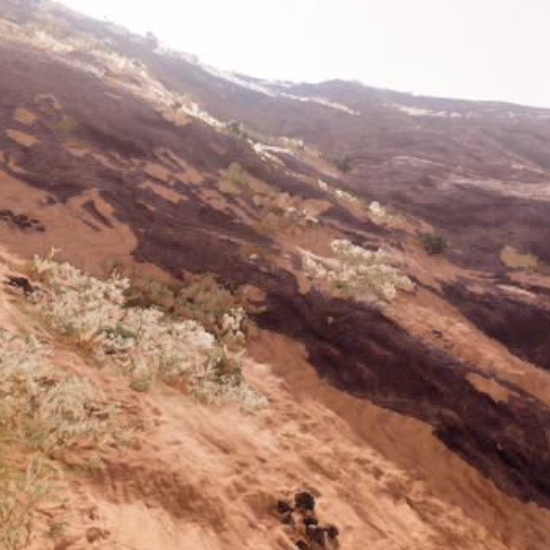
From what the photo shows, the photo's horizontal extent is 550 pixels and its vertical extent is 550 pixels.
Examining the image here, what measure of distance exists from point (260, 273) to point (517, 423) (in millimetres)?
4298

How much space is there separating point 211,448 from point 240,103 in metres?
23.0

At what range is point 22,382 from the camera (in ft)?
11.3

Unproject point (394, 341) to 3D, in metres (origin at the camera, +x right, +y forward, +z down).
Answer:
(1.77, 7.56, 0.94)

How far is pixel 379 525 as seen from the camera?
166 inches

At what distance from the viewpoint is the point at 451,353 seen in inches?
305

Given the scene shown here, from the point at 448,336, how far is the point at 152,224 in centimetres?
536

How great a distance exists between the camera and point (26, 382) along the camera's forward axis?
3.46 meters

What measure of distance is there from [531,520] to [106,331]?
5.05m

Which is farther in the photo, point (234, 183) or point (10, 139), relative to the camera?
point (234, 183)

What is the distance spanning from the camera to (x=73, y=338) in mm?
4382

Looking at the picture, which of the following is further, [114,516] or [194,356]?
[194,356]

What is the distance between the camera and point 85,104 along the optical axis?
12.0m

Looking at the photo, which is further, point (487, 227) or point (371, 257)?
point (487, 227)

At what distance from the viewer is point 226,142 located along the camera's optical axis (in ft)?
43.4

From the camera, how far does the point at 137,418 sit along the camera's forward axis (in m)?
3.80

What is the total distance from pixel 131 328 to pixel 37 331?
90 cm

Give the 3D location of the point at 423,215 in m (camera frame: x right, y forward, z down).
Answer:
(4.52, 15.22, -1.88)

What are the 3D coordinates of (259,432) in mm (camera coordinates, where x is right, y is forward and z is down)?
(-141, 4696, 1392)

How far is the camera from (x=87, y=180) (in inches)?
366

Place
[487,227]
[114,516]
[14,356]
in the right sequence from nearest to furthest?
[114,516] < [14,356] < [487,227]

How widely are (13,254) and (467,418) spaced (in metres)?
6.08

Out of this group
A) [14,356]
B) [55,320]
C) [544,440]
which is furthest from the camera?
[544,440]
